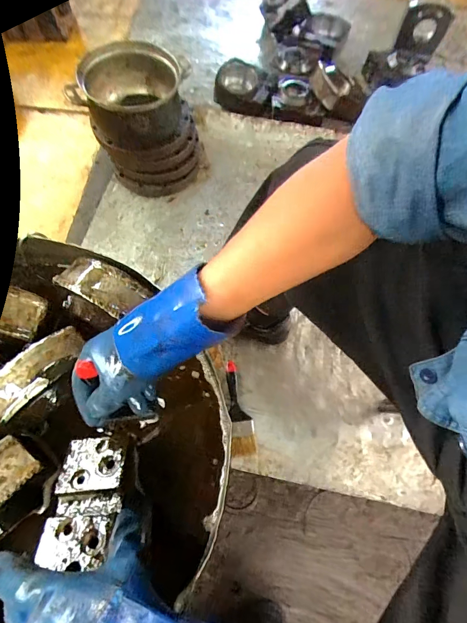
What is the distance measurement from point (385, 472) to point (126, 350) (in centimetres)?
67.6

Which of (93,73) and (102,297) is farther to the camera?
(93,73)

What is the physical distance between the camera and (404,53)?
133.0 centimetres

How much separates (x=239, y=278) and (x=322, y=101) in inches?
48.56

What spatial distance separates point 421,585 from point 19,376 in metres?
0.499

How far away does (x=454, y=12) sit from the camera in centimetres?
129.8

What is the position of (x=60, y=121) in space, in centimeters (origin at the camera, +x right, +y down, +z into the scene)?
(-61.2, -67.2, 121.7)

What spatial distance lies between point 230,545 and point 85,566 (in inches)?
17.31

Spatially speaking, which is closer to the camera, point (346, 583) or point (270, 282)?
point (270, 282)

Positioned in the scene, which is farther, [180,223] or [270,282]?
[180,223]

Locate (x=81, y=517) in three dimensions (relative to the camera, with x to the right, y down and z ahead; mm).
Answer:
(-157, 212, 355)

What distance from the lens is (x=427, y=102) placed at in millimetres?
230

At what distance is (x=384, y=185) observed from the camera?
0.828ft

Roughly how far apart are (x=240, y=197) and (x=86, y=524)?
37.64 inches

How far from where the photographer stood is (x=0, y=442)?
403 mm

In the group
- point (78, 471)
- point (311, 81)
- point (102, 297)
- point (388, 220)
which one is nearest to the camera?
point (388, 220)

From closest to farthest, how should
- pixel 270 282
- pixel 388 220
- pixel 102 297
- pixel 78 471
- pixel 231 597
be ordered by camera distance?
pixel 388 220 → pixel 270 282 → pixel 78 471 → pixel 102 297 → pixel 231 597

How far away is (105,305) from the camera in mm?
442

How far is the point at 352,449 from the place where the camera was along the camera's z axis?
762 millimetres

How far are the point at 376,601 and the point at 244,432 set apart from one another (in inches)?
15.72

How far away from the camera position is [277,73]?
4.387 feet

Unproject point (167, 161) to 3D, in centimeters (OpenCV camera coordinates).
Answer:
(-18.8, -43.0, 98.5)

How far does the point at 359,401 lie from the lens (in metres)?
0.803
